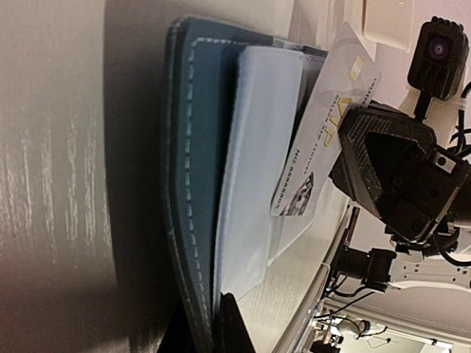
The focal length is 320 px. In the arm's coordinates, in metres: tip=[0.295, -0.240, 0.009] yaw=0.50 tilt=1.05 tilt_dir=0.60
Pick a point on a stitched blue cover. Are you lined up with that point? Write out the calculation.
Stitched blue cover: at (205, 48)
Spot straight below the gripper: (185, 301)
Offset right in the image ≈ -0.007 m, after correcting for the viewing angle (in raw pixels, the point is right of the landing spot)
Offset up in the image ≈ 0.078 m
Image right, in the arm's axes = (cos(yaw), sin(yaw)) = (cos(0.50), sin(0.50)) = (0.878, 0.479)
Image up, in the arm's axes = (-sin(yaw), cos(yaw)) = (-0.479, 0.878)
Move = offset right × image right + offset up × image up = -0.007 × (0.878, 0.479) + 0.078 × (-0.479, 0.878) = (-0.044, 0.065) m
New position = tip + move = (0.295, -0.240) + (-0.044, 0.065) = (0.251, -0.175) m
Length of the move = √((-0.044)² + 0.065²) = 0.078 m
Lined up (within 0.02 m)? 0.078 ≥ 0.02, so no
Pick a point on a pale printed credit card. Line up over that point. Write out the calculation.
Pale printed credit card: at (350, 76)
Spot straight below the gripper: (185, 301)
Offset right in the image ≈ 0.094 m
Offset up in the image ≈ 0.063 m
Image right, in the arm's axes = (cos(yaw), sin(yaw)) = (cos(0.50), sin(0.50)) = (0.878, 0.479)
Image up, in the arm's axes = (-sin(yaw), cos(yaw)) = (-0.479, 0.878)
Move = offset right × image right + offset up × image up = 0.094 × (0.878, 0.479) + 0.063 × (-0.479, 0.878) = (0.052, 0.100) m
New position = tip + move = (0.295, -0.240) + (0.052, 0.100) = (0.347, -0.140) m
Length of the move = √(0.052² + 0.100²) = 0.113 m
Lined up already (within 0.02 m)? 0.113 ≥ 0.02, so no
